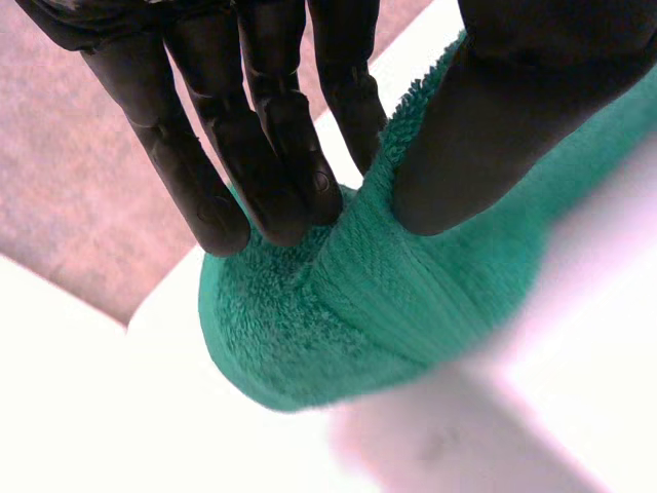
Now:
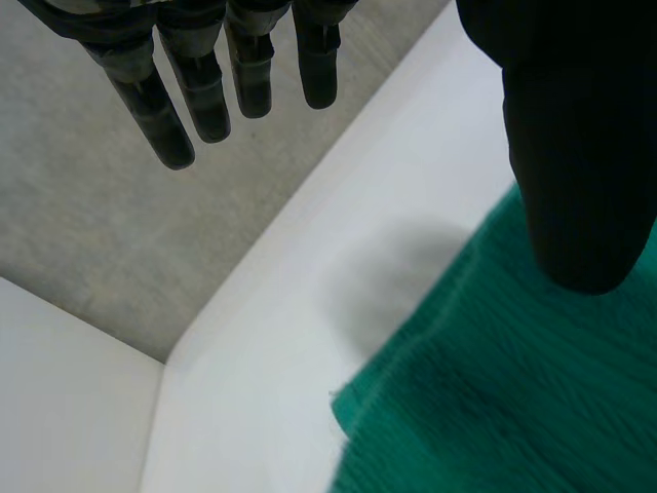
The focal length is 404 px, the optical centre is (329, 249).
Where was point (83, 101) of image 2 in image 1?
[71, 86]
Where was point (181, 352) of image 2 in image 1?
[145, 315]
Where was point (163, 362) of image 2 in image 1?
[125, 323]
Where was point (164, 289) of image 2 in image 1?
[130, 259]
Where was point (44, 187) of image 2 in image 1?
[25, 160]
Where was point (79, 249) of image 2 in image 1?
[54, 219]
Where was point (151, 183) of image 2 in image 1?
[127, 166]
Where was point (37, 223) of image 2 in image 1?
[15, 192]
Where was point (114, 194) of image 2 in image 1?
[92, 173]
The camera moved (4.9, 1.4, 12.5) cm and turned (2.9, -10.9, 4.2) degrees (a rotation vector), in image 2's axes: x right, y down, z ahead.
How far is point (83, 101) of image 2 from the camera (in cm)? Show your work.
Match in image 1: (71, 86)
Lens distortion: small
Corrected for the turn = (71, 86) rotated by (-2.9, 10.9, -4.2) degrees = (163, 138)
Shift in x = 163 - 83 = 80 px
Pixels from centre = 163 - 329 = -166 px
Depth = (focal length * move right - pixels from centre * move ahead) / shift = (404 * 4.9 - (-166) * 12.5) / 80 = (1979.6 - (-2075)) / 80 = 4054.6 / 80 = 50.7 cm
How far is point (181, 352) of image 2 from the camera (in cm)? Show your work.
Match in image 1: (145, 315)
Lens distortion: small
Corrected for the turn = (145, 315) rotated by (-2.9, 10.9, -4.2) degrees = (236, 341)
Shift in x = 236 - 181 = 55 px
Pixels from centre = 236 - 329 = -93 px
Depth = (focal length * move right - pixels from centre * move ahead) / shift = (404 * 4.9 - (-93) * 12.5) / 55 = (1979.6 - (-1162.5)) / 55 = 3142.1 / 55 = 57.1 cm
